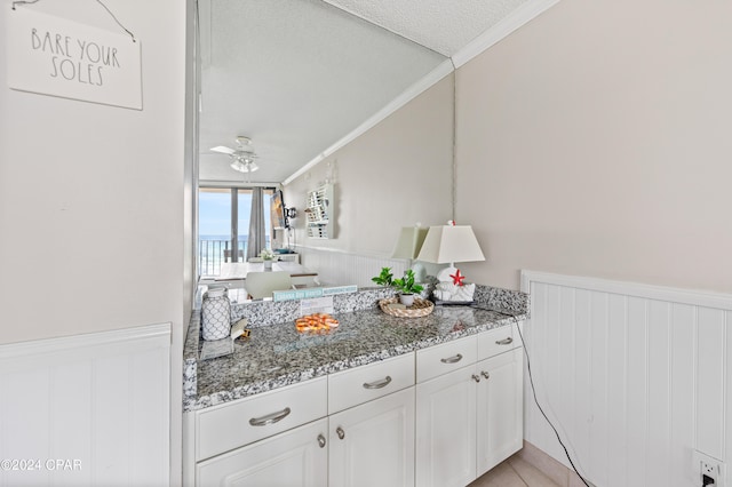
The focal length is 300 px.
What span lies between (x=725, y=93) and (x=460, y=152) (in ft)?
3.84

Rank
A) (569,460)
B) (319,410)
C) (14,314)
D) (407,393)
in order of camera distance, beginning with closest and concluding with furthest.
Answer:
1. (14,314)
2. (319,410)
3. (407,393)
4. (569,460)

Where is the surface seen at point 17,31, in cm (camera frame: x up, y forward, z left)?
(44, 63, 73)

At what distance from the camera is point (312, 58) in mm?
1587

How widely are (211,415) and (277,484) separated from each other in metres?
0.31

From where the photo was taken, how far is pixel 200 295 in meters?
1.31

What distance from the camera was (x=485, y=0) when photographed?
1.56 metres

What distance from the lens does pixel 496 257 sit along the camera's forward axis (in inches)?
70.4

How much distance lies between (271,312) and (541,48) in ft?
6.31

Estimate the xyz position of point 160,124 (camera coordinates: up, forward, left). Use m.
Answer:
(0.30, 0.76, 0.52)

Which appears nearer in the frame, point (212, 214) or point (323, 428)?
point (323, 428)

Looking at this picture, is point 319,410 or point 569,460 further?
point 569,460

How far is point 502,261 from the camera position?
5.76 ft

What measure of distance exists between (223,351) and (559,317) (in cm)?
151

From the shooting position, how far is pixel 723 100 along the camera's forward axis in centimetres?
103

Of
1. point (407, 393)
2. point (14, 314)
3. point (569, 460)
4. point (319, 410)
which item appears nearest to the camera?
point (14, 314)

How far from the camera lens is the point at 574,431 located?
1.43 metres

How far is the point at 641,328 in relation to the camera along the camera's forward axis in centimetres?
121

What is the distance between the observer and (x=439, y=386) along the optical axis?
4.11 feet

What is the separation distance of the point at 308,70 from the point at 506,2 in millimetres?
1107

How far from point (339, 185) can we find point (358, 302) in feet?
2.26

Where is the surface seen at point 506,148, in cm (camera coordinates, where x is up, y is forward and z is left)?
(56, 175, -82)

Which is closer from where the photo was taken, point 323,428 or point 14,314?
point 14,314
